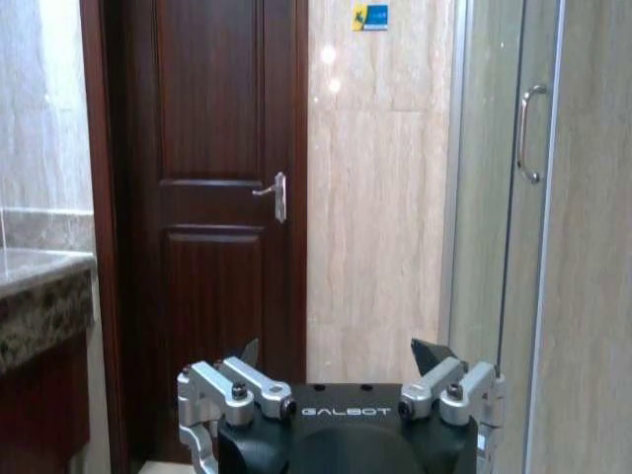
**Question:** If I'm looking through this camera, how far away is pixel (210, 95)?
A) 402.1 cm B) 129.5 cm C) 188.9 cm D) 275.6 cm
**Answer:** B) 129.5 cm

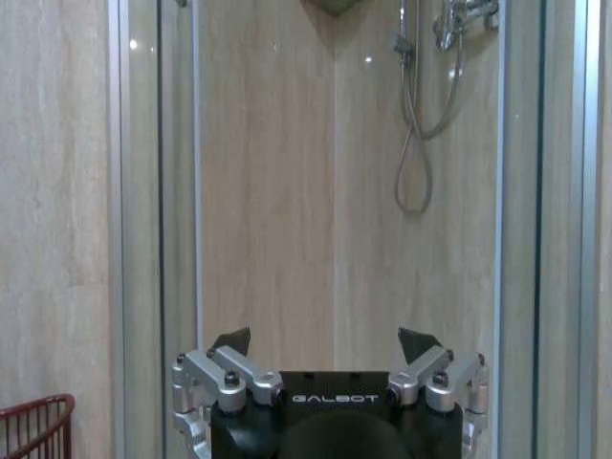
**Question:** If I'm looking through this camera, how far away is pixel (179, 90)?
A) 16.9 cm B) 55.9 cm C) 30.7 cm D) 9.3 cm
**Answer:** B) 55.9 cm

